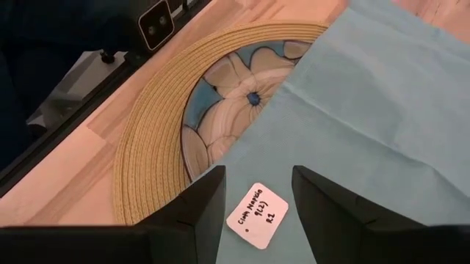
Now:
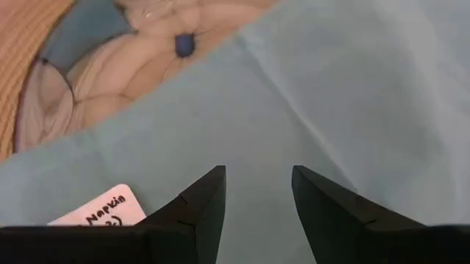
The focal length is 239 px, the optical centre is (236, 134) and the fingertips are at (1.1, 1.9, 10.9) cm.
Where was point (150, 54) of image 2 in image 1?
[237, 108]
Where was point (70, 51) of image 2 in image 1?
[196, 117]
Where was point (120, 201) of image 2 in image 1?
[259, 192]
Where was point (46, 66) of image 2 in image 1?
[187, 128]
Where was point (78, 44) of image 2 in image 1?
[199, 112]
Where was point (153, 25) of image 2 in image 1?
[232, 93]
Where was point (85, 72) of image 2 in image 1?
[206, 127]
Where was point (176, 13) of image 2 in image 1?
[241, 83]
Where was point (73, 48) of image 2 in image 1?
[197, 115]
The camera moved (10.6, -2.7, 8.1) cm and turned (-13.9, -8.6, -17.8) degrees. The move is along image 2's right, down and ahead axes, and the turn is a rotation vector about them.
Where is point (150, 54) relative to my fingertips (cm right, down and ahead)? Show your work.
Same point in image 1: (237, 108)
Lens distortion: small
Corrected for the turn = (237, 108) rotated by (13.9, 8.6, 17.8) degrees = (292, 54)
Parallax in x = 292 - 150 = 142 px
Pixels from centre = 292 - 236 = 56 px
Depth = (focal length * move right - pixels from centre * move ahead) / parallax = (239 * 10.6 - 56 * 8.1) / 142 = (2533.4 - 453.6) / 142 = 2079.8 / 142 = 14.6 cm
Right of the camera = (x - centre x) * depth / focal length = (150 - 236) * 14.6 / 239 = -5.3 cm
Down from the camera = (y - centre y) * depth / focal length = (54 - 134) * 14.6 / 239 = -4.9 cm
Offset = (right, down, depth) - fingertips = (-5.3, -4.9, 14.6) - (1.1, 1.9, 10.9) = (-6.4, -6.8, 3.7) cm
Is that point where the fingertips would close? no
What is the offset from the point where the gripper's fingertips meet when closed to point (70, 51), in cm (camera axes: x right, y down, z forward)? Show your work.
Same point in image 1: (196, 117)
Lens distortion: small
Corrected for the turn = (196, 117) rotated by (13.9, 8.6, 17.8) degrees = (247, 51)
Parallax in x = 247 - 70 = 177 px
Pixels from centre = 247 - 236 = 11 px
Depth = (focal length * move right - pixels from centre * move ahead) / parallax = (239 * 10.6 - 11 * 8.1) / 177 = (2533.4 - 89.1) / 177 = 2444.3 / 177 = 13.8 cm
Right of the camera ~ -9.7 cm
Down from the camera ~ -4.9 cm
Offset = (right, down, depth) - fingertips = (-9.7, -4.9, 13.8) - (1.1, 1.9, 10.9) = (-10.8, -6.8, 2.9) cm
Is that point where the fingertips would close? no
